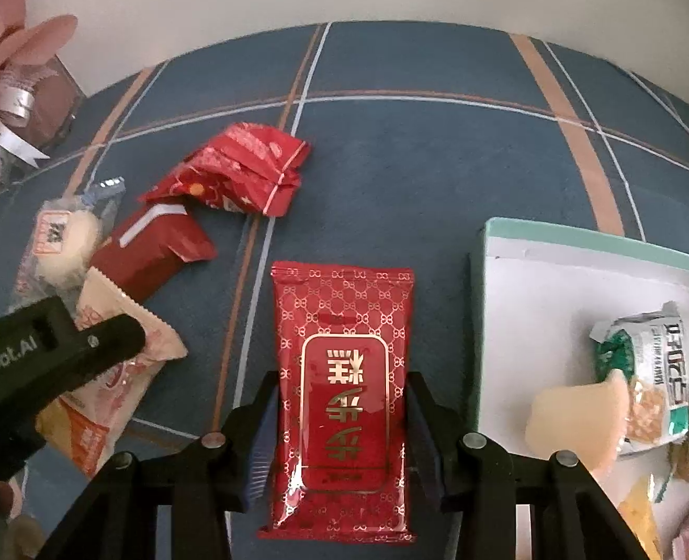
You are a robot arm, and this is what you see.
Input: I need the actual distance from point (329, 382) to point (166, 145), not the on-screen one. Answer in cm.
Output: approx. 22.1 cm
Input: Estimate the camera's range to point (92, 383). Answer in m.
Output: approx. 0.101 m
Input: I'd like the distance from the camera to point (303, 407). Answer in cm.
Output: approx. 10.7 cm
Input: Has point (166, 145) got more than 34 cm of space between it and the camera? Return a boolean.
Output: false
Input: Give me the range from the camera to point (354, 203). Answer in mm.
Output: approx. 166 mm
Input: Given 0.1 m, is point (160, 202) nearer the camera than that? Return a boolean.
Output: false
